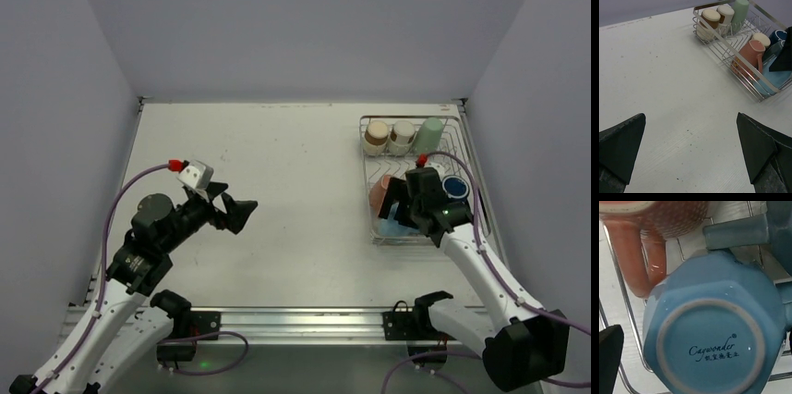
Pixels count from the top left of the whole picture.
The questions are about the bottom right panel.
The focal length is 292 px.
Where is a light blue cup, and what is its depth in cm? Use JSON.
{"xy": [712, 341], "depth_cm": 12.6}
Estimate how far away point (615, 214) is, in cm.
12.8
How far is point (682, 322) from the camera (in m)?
0.126
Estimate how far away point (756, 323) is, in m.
0.122
